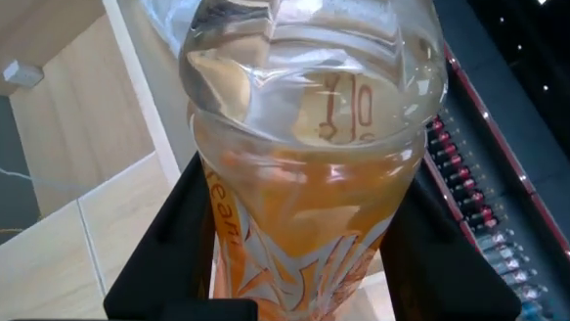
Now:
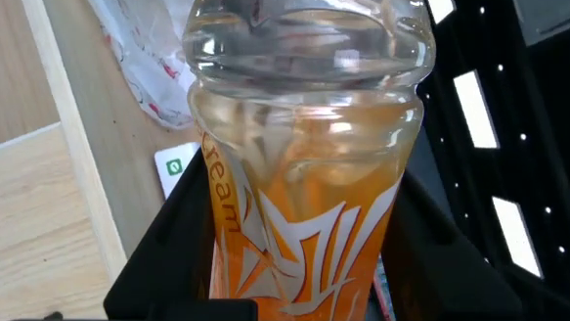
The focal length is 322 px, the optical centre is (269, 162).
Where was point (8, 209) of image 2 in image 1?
[123, 229]
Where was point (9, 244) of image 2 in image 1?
[125, 258]
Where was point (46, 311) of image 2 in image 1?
hidden
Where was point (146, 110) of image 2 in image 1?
hidden
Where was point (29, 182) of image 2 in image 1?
[137, 204]
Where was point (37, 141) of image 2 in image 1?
[141, 169]
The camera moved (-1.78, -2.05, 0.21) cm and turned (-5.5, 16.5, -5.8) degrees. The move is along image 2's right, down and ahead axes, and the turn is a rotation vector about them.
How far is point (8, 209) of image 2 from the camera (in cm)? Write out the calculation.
In image 1: (123, 229)
Lens distortion: small
Corrected for the turn = (123, 229) rotated by (5.5, -16.5, 5.8) degrees = (-12, 184)
Parallax in y = 184 - 209 = -25 px
Pixels from centre = 184 - 162 = 22 px
Depth = (focal length · move down - pixels from centre · move ahead) / parallax = (322 · (-2.05) - 22 · 0.21) / (-25) = (-660.1 - 4.62) / (-25) = -664.72 / (-25) = 26.6 cm
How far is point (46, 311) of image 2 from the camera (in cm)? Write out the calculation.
In image 1: hidden, so can't triangulate
Depth ≈ 26.5 cm
